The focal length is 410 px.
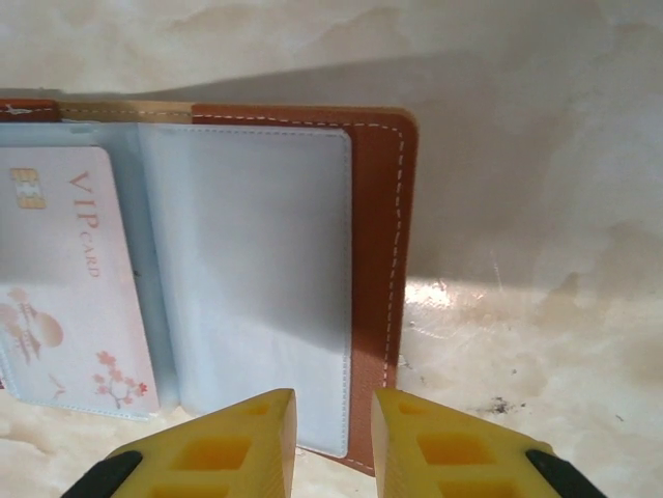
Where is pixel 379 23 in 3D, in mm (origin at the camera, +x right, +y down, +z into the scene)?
(12, -57, 100)

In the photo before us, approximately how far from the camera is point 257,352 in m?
0.12

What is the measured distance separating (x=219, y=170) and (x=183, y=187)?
0.038ft

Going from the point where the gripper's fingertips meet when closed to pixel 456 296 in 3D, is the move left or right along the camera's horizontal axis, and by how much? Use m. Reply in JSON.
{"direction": "right", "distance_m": 0.037}

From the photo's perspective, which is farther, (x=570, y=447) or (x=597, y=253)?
(x=570, y=447)

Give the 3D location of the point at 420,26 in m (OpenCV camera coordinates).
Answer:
(0.022, -0.056, 0.099)

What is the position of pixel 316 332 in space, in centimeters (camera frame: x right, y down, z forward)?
(-0.4, 2.2, 11.6)

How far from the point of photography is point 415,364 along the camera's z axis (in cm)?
13.5

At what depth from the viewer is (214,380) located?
5.10 inches

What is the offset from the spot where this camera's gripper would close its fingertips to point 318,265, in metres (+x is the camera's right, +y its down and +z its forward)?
(-0.004, -0.032, 0.016)

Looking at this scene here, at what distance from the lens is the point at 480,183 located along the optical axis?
112 mm

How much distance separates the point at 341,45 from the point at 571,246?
84 mm

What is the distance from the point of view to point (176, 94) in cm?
11.2

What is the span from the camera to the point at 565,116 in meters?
0.10

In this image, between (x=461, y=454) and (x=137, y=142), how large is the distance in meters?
0.11

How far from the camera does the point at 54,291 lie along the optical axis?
0.403ft

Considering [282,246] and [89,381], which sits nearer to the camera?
[282,246]

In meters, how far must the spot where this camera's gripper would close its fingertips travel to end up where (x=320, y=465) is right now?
0.08

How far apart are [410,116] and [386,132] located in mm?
12

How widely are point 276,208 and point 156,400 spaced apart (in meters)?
0.08

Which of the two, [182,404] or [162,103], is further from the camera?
[182,404]

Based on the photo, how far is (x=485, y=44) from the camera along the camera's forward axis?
0.10 m

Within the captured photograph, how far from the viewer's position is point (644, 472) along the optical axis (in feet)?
0.46

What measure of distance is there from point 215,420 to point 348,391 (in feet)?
0.18

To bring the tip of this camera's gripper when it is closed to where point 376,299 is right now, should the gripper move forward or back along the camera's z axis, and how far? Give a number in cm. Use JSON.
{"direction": "forward", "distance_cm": 2.1}
